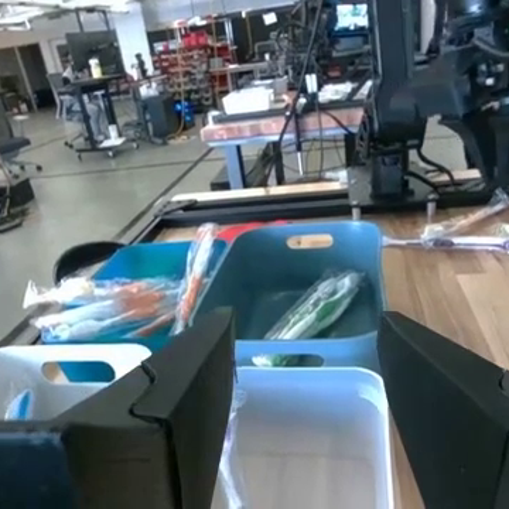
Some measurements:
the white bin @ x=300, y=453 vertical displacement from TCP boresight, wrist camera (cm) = 17.0 down
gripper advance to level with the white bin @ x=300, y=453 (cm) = 14.5
